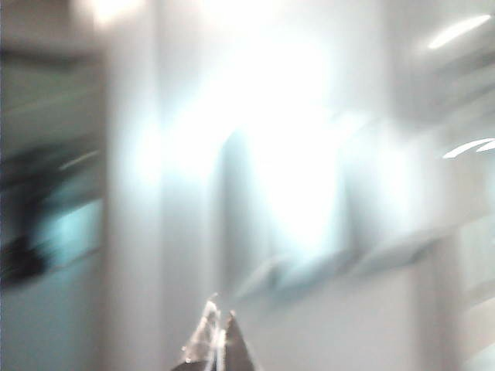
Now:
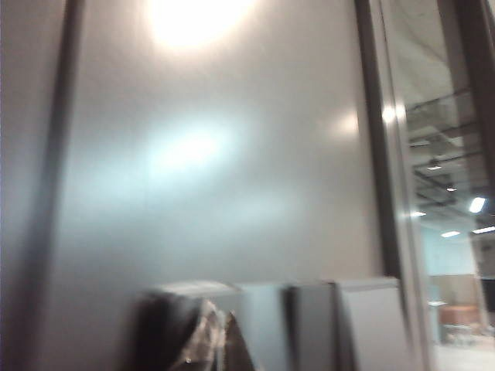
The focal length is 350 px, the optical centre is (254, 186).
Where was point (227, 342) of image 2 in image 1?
on the gripper
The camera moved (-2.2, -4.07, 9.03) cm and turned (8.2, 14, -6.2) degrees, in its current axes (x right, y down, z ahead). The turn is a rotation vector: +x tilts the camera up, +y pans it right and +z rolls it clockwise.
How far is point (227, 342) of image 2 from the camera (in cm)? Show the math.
Match in image 1: it moves with the camera, so can't triangulate
Depth ~ 8.3 cm
